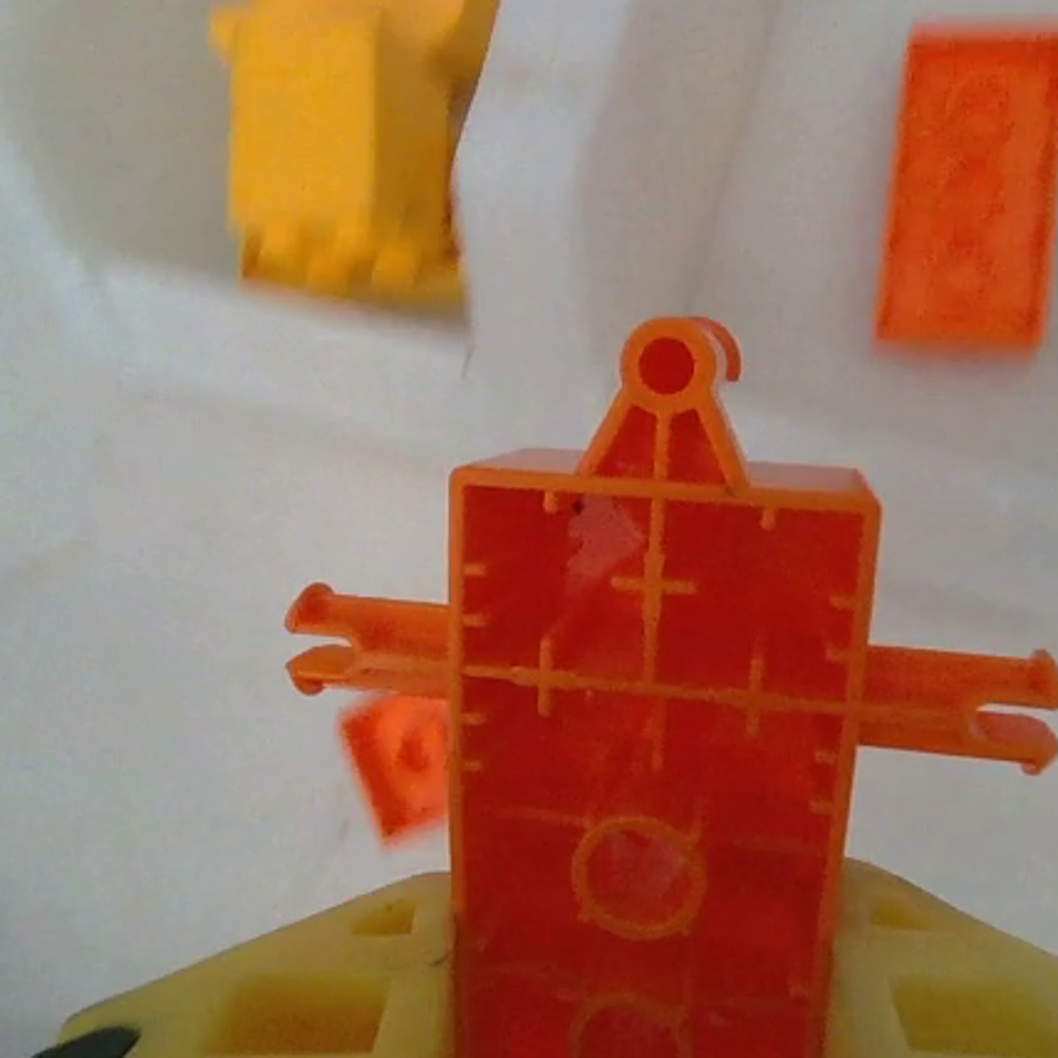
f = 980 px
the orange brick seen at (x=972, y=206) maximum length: 6.3 centimeters
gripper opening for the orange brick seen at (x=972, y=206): 3.0 centimeters
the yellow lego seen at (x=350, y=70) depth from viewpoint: 17.9 centimeters
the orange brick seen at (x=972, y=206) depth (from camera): 19.0 centimeters
